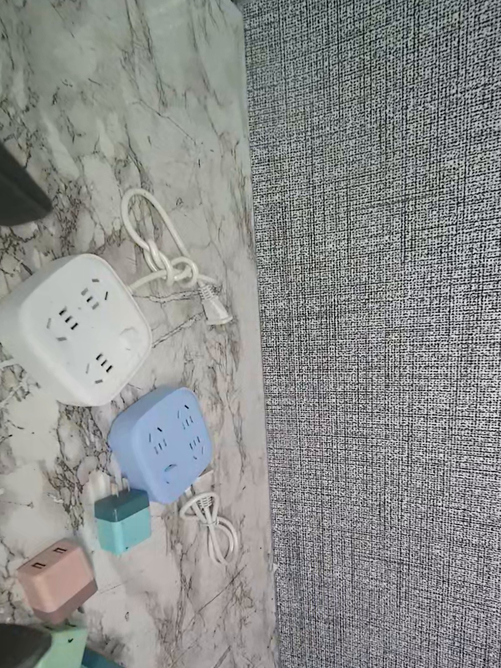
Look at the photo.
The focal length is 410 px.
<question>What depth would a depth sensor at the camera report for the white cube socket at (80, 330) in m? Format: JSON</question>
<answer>{"value_m": 0.315}</answer>
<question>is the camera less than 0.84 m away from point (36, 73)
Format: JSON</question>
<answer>{"value": true}</answer>
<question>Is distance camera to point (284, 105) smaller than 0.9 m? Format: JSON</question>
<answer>{"value": true}</answer>
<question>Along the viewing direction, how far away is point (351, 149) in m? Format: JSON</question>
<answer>{"value_m": 0.586}</answer>
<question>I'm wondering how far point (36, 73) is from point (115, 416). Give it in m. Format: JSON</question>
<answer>{"value_m": 0.264}</answer>
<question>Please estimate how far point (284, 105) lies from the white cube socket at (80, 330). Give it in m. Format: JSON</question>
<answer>{"value_m": 0.458}</answer>
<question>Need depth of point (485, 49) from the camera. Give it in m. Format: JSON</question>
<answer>{"value_m": 0.514}</answer>
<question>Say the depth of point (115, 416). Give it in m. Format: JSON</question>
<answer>{"value_m": 0.371}</answer>
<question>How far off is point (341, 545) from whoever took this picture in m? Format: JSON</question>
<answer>{"value_m": 0.592}</answer>
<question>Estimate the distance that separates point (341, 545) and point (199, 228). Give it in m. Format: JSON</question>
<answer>{"value_m": 0.496}</answer>
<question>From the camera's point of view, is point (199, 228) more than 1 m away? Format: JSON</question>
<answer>{"value": false}</answer>
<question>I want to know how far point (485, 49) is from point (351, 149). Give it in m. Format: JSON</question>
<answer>{"value_m": 0.154}</answer>
